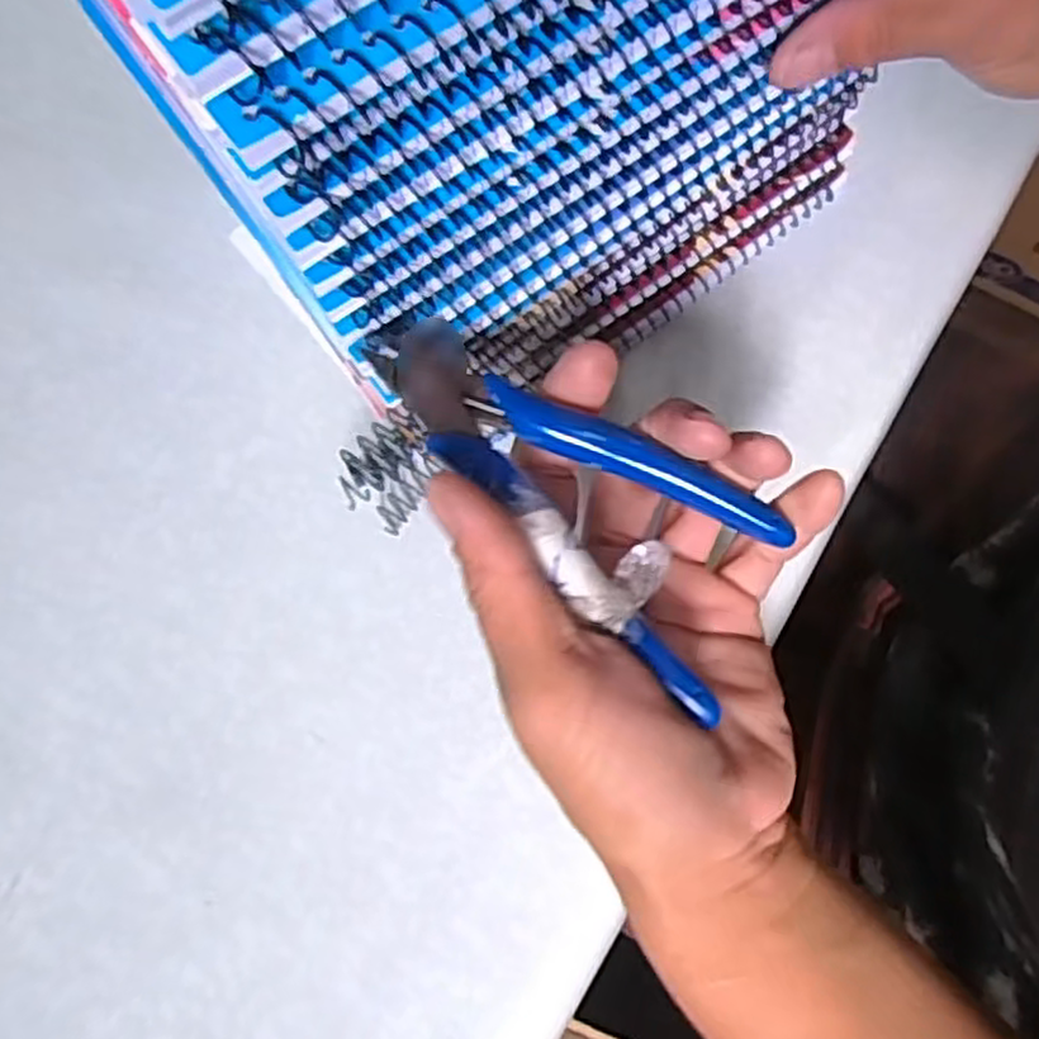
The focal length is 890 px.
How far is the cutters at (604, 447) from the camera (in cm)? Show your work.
Opposite edges: (405, 332), (714, 727)
Actual size ≈ 12.9 cm
Size in the image = √((714 - 405)² + (727 - 332)²) = 502 px
Distance = focal length × actual size / size in the image = 890 × 12.9 / 502 = 22.9 cm
